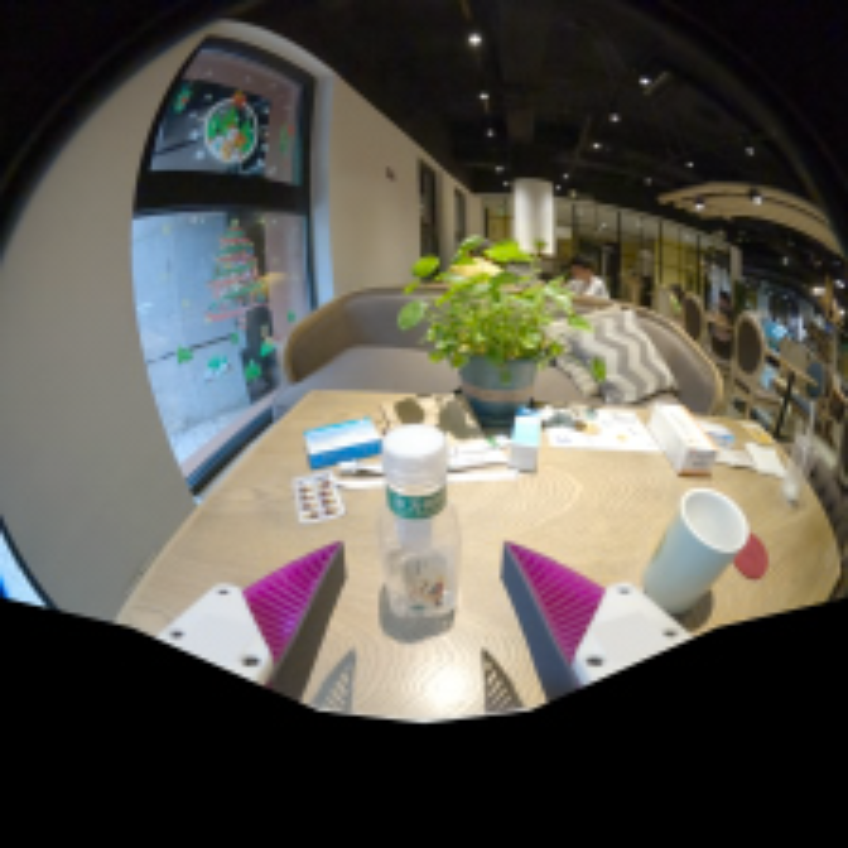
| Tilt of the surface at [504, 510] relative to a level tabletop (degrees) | 0 |
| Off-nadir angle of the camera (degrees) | 61 |
